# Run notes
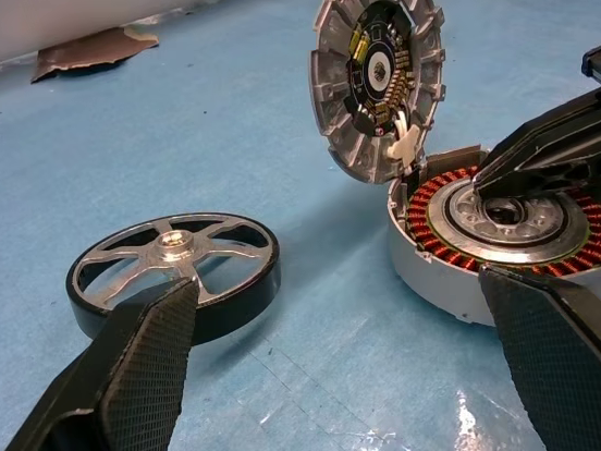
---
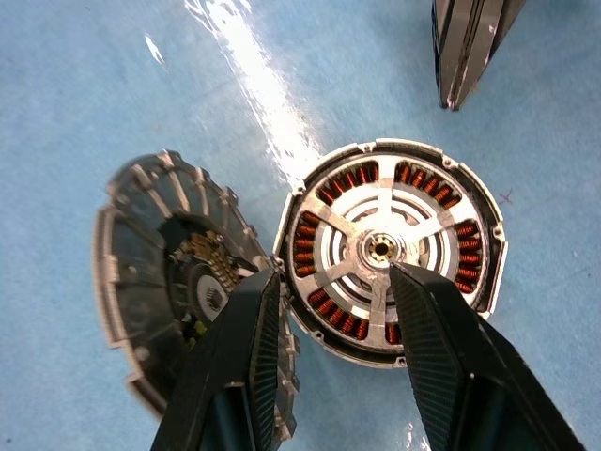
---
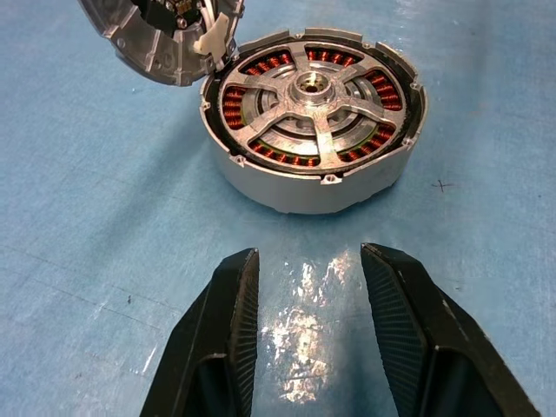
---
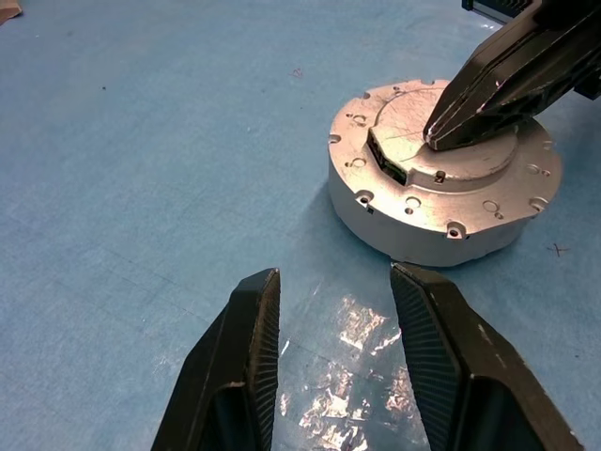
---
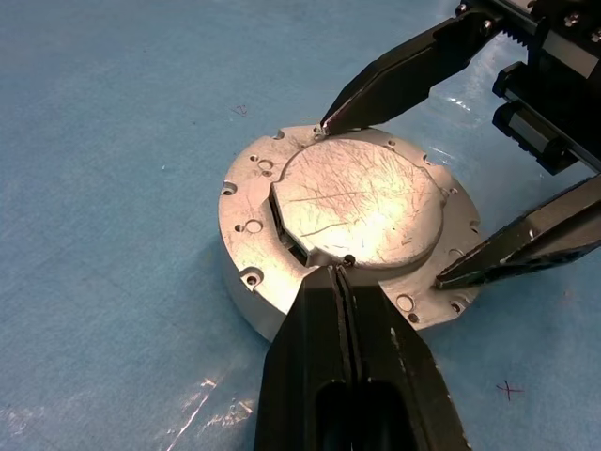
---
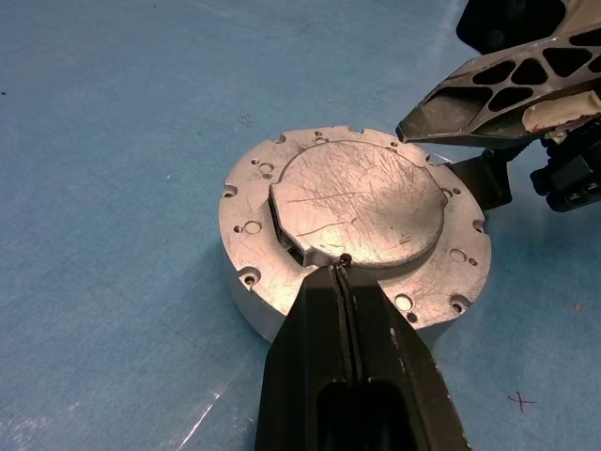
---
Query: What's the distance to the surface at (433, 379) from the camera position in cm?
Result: about 6.1 centimetres
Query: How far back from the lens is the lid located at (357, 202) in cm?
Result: about 11.7 centimetres
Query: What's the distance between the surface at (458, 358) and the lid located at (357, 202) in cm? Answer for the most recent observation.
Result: about 7.1 centimetres
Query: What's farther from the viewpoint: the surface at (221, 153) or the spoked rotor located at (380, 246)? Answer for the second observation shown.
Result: the surface at (221, 153)
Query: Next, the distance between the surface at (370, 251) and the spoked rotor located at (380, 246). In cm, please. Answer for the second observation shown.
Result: about 0.5 centimetres
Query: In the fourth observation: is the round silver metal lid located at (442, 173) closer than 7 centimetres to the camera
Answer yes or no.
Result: no
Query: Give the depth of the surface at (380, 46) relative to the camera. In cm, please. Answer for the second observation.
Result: about 20.0 centimetres
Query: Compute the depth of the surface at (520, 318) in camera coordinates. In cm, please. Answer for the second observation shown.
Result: about 17.1 centimetres
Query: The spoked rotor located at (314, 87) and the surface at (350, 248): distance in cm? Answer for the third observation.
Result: about 6.8 centimetres
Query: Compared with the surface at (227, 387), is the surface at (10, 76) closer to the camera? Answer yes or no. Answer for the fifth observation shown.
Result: no
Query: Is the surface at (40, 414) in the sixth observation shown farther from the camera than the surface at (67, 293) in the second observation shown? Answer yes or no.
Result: no
